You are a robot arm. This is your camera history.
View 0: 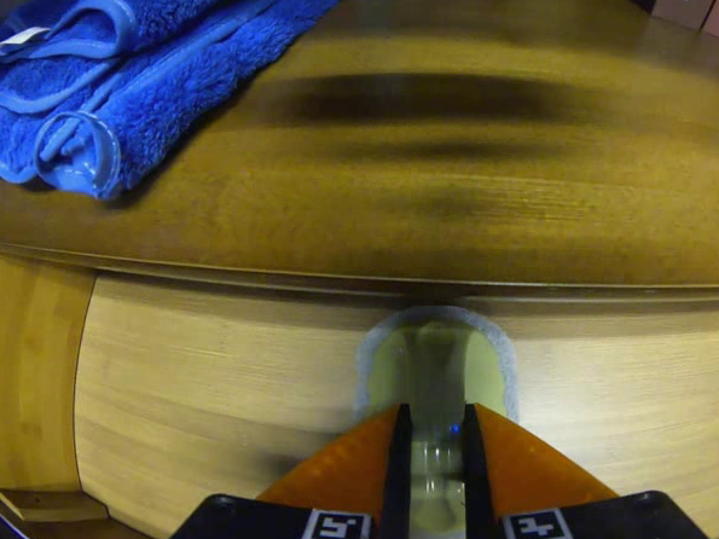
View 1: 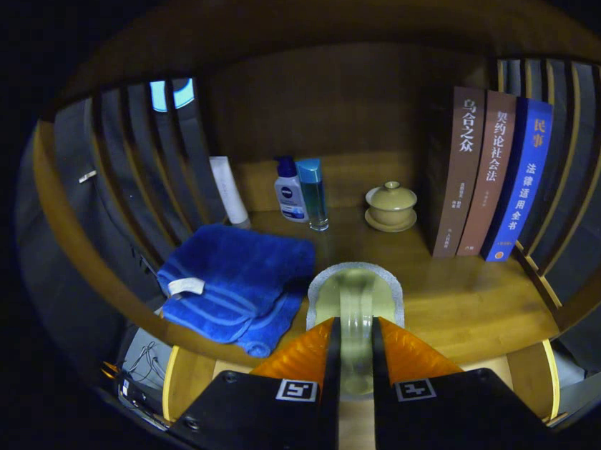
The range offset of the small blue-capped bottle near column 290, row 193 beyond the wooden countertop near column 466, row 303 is 18 cm.
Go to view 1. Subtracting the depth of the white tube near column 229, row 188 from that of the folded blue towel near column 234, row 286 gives -15 cm.
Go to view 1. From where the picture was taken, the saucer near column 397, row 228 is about 35 cm away.
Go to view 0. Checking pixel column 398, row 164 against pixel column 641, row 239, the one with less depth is pixel column 641, row 239.
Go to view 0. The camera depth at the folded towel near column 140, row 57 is 10 cm.
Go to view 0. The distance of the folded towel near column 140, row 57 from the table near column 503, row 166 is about 12 cm.
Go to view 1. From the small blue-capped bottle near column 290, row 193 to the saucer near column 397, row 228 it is 19 cm.
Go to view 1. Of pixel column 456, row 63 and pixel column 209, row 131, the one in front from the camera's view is pixel column 456, row 63.
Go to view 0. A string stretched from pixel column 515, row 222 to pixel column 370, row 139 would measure 5 cm.
